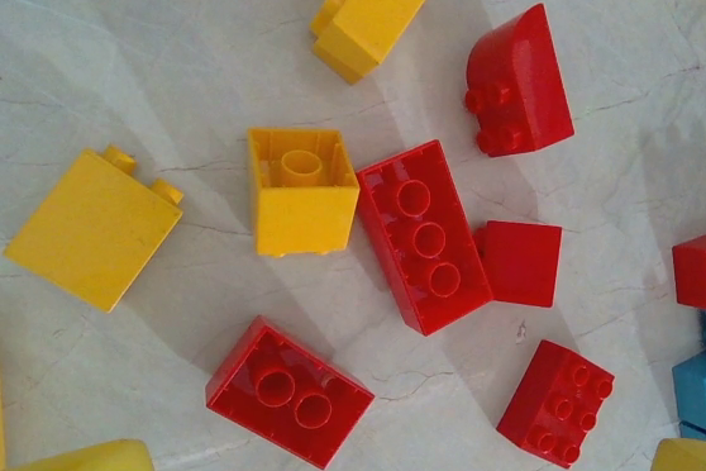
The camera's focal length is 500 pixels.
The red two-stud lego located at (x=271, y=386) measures 31 mm across.
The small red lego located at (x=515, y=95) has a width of 35 mm.
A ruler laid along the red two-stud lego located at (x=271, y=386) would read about 49 mm.
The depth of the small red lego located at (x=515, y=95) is 175 mm.
